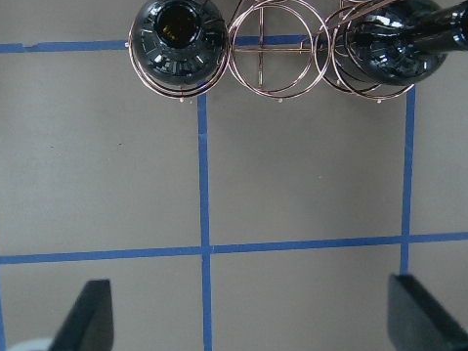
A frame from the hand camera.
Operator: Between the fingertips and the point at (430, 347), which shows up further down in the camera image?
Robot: the point at (430, 347)
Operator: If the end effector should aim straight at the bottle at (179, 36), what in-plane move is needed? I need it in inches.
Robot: 1.2 in left / 3.7 in up
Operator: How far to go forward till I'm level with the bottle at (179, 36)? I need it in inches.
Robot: 3.6 in
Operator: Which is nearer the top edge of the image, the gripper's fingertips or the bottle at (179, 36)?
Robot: the bottle at (179, 36)
